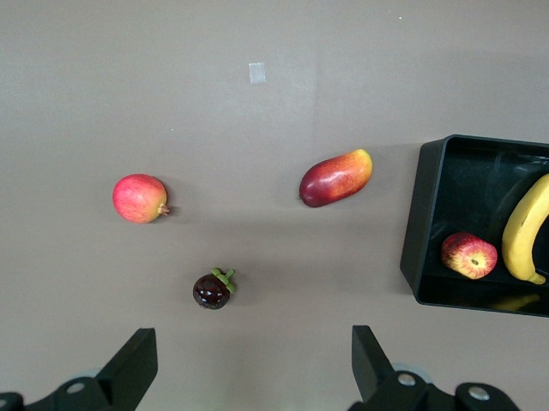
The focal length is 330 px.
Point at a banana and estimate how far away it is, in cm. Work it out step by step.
Location: (525, 231)
Edges: (521, 279), (527, 191)
Size in the image = sqrt((527 - 521)**2 + (279 - 191)**2) = 88 px
Actual size ~ 14.4 cm
Distance from the camera = focal length * actual size / size in the image = 330 * 14.4 / 88 = 54.0 cm
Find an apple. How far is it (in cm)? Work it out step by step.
Location: (468, 256)
Edges: (459, 272), (478, 237)
Size in the image = sqrt((478 - 459)**2 + (272 - 237)**2) = 40 px
Actual size ~ 6.1 cm
Distance from the camera = focal length * actual size / size in the image = 330 * 6.1 / 40 = 50.3 cm
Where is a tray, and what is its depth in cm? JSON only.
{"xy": [425, 223], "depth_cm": 46.8}
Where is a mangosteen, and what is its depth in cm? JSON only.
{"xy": [213, 289], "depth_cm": 53.7}
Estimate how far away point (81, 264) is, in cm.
58.8
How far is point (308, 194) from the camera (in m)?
0.499
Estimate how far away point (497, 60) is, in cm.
49.9
